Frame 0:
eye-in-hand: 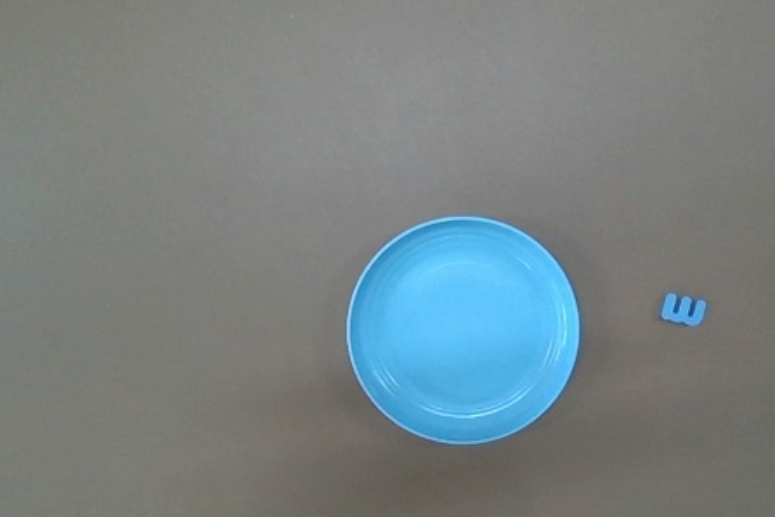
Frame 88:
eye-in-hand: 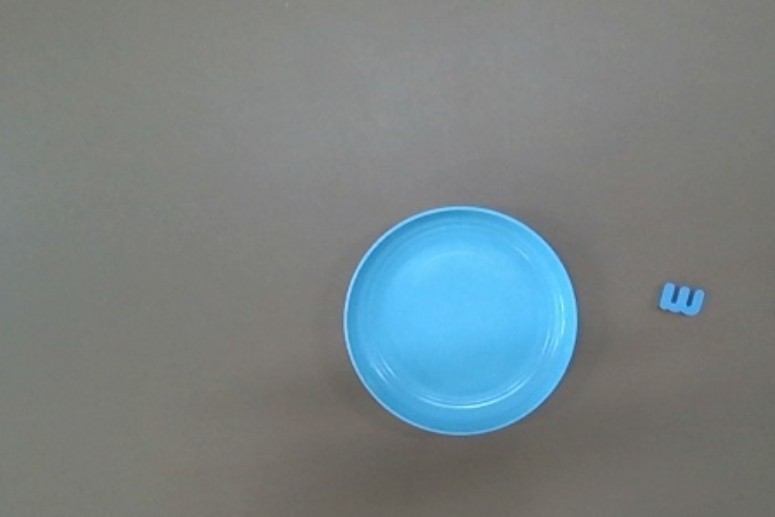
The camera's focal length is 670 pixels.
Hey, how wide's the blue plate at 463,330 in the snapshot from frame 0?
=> 19.7 cm
